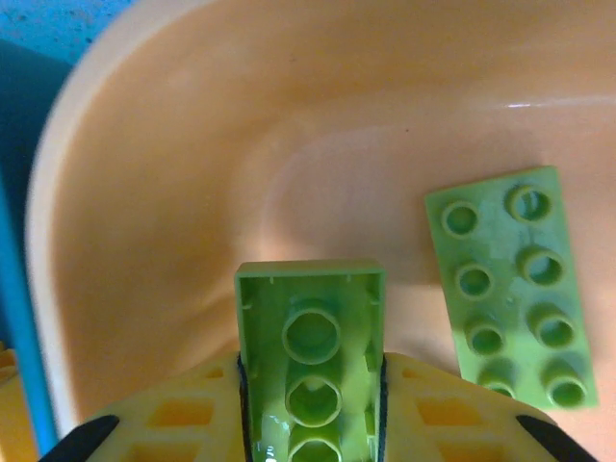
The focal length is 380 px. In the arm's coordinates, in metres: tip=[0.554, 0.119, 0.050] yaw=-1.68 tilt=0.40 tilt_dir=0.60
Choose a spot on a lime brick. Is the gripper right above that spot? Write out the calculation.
Lime brick: pixel (499, 228)
Where the gripper would land: (315, 374)
Offset right in the picture ≈ 0.045 m
Offset up in the picture ≈ 0.034 m
Picture right, in the arm's axes = (cos(yaw), sin(yaw)) = (cos(-1.68), sin(-1.68)) = (-0.109, -0.994)
Picture up, in the arm's axes = (-sin(yaw), cos(yaw)) = (0.994, -0.109)
Move = offset right × picture right + offset up × picture up = 0.045 × (-0.109, -0.994) + 0.034 × (0.994, -0.109) = (0.029, -0.048) m
Target = tip + move = (0.554, 0.119) + (0.029, -0.048) = (0.583, 0.071) m
Distance to move = √(0.029² + (-0.048)²) = 0.056 m
Lined up (within 0.02 m)? 0.056 ≥ 0.02, so no
